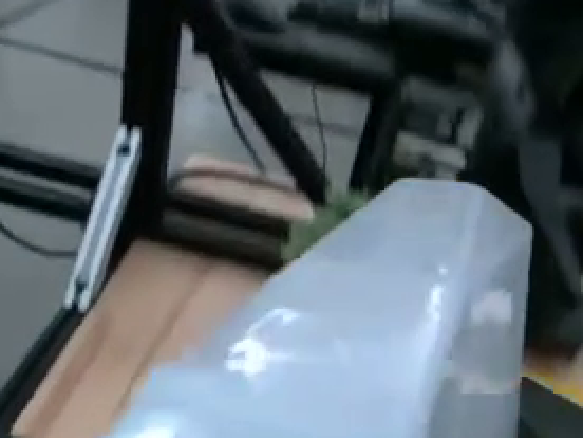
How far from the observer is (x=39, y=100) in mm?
2654

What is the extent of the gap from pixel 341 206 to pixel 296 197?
0.725 ft

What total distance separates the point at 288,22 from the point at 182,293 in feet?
1.91

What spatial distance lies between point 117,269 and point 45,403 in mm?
156

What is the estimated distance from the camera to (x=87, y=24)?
3.34 metres

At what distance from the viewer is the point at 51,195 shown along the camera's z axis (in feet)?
2.10

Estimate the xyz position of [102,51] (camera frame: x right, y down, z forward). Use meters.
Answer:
(-0.824, -0.724, 3.115)

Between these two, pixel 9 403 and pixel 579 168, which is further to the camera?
pixel 9 403

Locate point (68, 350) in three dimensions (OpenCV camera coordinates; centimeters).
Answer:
(-16.2, 9.6, 50.2)

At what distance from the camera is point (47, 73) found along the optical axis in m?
2.86

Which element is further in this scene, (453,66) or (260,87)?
(453,66)

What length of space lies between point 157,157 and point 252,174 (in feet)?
0.55

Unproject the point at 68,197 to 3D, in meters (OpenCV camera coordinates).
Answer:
(-0.202, -0.018, 0.639)

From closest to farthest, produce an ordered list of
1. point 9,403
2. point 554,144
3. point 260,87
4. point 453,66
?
point 554,144 → point 9,403 → point 260,87 → point 453,66

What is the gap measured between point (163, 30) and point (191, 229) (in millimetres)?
183

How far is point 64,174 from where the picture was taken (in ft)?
2.17

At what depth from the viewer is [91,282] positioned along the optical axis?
0.55 metres

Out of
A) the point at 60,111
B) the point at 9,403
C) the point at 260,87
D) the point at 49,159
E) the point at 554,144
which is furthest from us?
the point at 60,111

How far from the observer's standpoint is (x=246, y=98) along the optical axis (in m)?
0.57

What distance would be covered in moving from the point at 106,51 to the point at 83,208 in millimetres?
2669

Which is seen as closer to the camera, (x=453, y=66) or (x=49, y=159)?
(x=49, y=159)

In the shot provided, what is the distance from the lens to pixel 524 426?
0.08 m

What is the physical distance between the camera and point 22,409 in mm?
450
